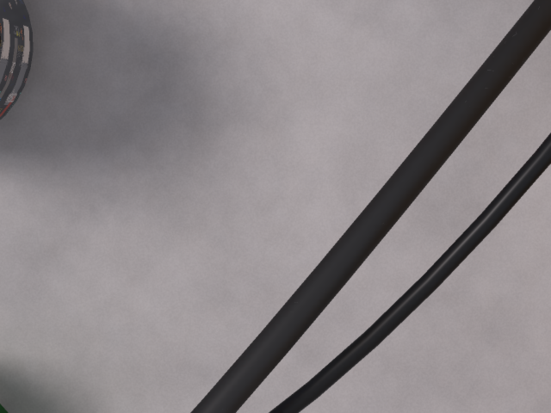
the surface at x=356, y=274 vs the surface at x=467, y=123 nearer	surface at x=467, y=123
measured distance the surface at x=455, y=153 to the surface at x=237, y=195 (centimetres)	9.1
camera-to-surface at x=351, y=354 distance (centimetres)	56.9
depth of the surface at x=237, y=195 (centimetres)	76.4
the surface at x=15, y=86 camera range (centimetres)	73.0
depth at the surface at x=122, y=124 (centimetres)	76.3
